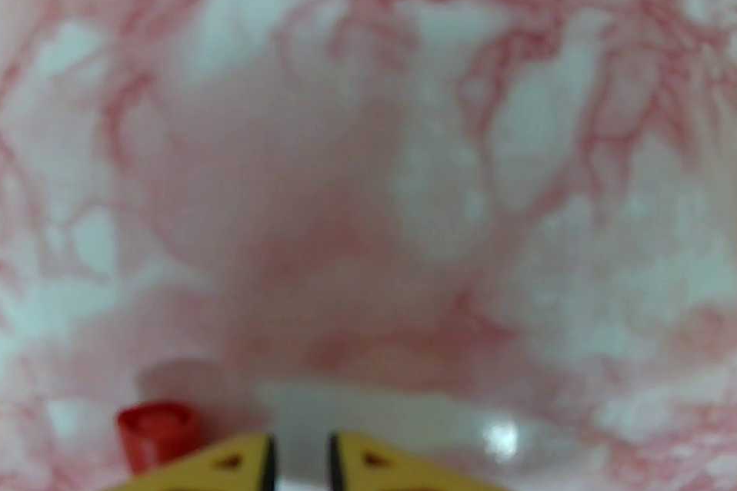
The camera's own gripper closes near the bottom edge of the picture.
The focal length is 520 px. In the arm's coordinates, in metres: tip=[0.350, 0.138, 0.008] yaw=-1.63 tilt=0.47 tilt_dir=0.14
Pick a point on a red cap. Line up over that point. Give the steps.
Red cap: pixel (158, 430)
Spot straight below the gripper: (320, 440)
Error right in the image ≈ -0.030 m
Error up in the image ≈ 0.005 m
Image right, in the arm's axes = (cos(yaw), sin(yaw)) = (cos(-1.63), sin(-1.63)) = (-0.059, -0.998)
Image up, in the arm's axes = (-sin(yaw), cos(yaw)) = (0.998, -0.059)
Move = error right × image right + error up × image up = -0.030 × (-0.059, -0.998) + 0.005 × (0.998, -0.059) = (0.007, 0.030) m
New position = tip + move = (0.350, 0.138) + (0.007, 0.030) = (0.357, 0.168) m
Length of the move = √(0.007² + 0.030²) = 0.031 m
Lined up before moving (within 0.02 m)? 0.031 ≥ 0.02, so no
